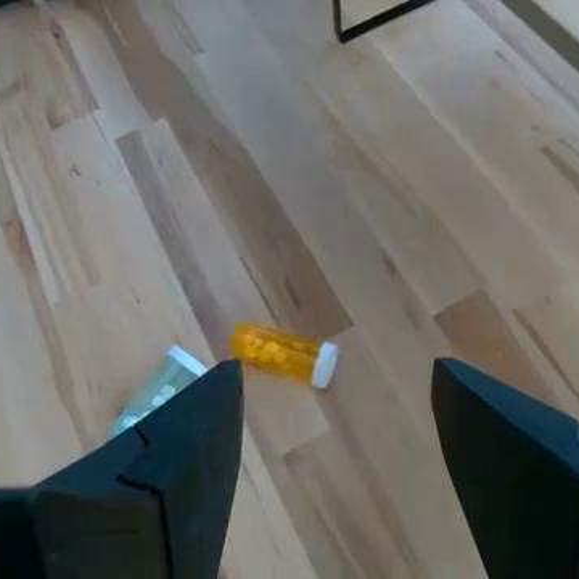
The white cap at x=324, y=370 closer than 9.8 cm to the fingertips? No
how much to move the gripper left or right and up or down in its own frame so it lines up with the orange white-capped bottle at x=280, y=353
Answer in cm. 2.0 cm to the left; 9.2 cm down
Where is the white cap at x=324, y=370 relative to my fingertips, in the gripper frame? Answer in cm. 0.6 cm to the right; 9.8 cm down; 17.7 cm forward
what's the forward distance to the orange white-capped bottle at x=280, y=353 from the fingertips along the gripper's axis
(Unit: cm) 18.8 cm
